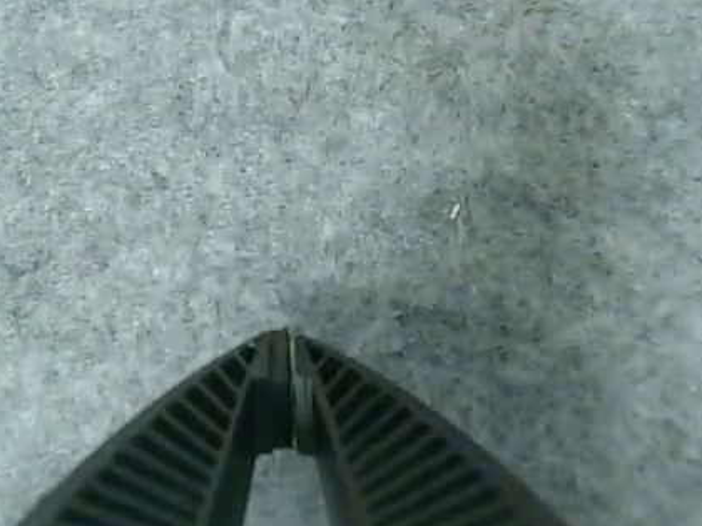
Prompt: In this photo, does point (161, 431) lie less than 8 cm from the point the shot was taken from?
Response: No.

Prompt: Distance of point (293, 394) from the lens (cm)? Digits only.
Response: 12.0

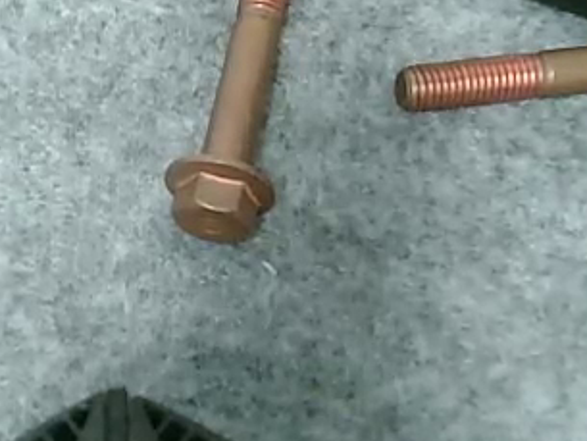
Prompt: In this photo, does point (247, 10) lie less than 8 cm from the point the shot was taken from?
Response: No.

Prompt: Distance of point (460, 332) from the lens (cm)? Digits only.
Response: 17.4

